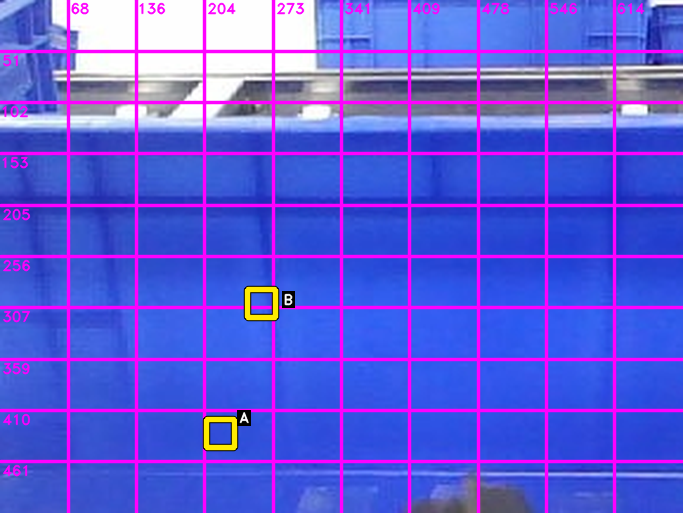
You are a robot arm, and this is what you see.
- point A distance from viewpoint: 51.2 cm
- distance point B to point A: 6.7 cm
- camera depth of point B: 48.3 cm
